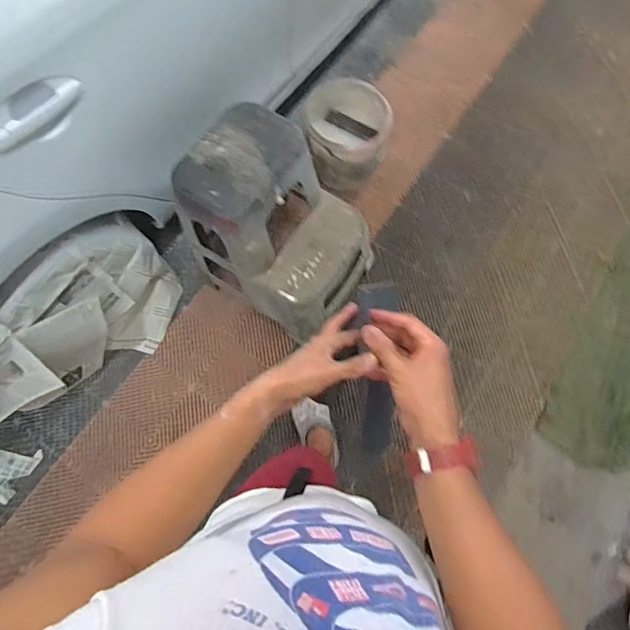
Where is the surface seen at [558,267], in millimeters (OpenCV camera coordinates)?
(922, -182, 1678)

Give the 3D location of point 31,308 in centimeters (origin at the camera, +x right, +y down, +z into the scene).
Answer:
(-69.3, -2.3, 116.7)

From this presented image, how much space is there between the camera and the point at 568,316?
5.273ft

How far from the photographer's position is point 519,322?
1628 millimetres

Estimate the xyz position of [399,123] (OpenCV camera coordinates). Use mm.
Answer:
(362, -817, 1873)

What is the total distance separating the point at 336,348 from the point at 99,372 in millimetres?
1256

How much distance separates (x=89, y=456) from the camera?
1.56m

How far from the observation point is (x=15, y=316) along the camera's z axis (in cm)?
113.7

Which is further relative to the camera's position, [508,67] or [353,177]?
[508,67]

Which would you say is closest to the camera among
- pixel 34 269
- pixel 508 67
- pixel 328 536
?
pixel 328 536

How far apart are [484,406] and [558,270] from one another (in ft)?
1.96

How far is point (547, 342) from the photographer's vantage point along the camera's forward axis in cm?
158.9

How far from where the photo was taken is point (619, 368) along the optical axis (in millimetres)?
1588

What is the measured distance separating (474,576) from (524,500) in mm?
1229

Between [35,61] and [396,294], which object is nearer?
[35,61]

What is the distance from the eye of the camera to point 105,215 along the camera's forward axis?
120.5 cm

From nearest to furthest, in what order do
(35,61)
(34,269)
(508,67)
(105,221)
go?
(35,61) < (34,269) < (105,221) < (508,67)

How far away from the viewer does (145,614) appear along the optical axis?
277 mm

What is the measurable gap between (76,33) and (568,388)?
5.785 feet

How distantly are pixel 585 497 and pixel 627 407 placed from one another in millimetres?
348

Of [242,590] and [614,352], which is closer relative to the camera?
[242,590]

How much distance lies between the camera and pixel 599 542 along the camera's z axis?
1.42 meters

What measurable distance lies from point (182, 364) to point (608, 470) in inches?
56.46
